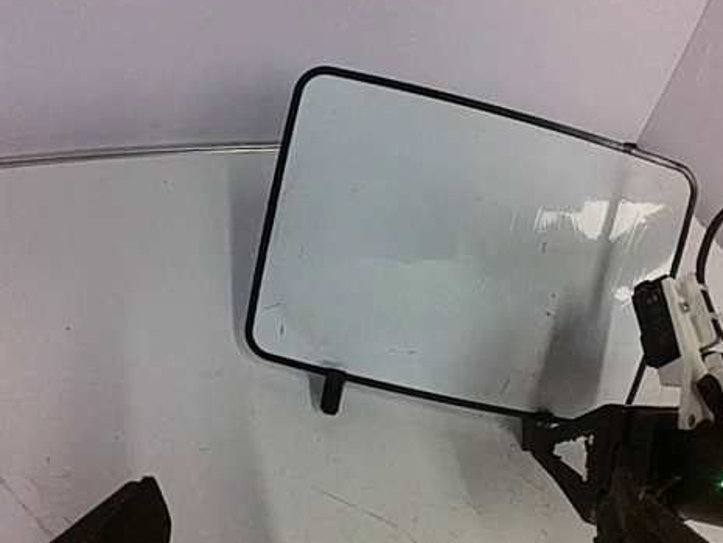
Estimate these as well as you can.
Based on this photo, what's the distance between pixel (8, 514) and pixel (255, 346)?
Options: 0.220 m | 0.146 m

0.220 m

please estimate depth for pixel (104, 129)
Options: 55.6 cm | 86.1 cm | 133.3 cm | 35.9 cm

55.6 cm

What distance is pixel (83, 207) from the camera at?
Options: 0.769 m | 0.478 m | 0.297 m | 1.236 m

0.478 m

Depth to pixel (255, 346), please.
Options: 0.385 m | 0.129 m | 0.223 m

0.385 m

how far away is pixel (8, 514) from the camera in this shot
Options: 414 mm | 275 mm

275 mm

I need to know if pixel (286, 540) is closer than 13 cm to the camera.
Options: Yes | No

No

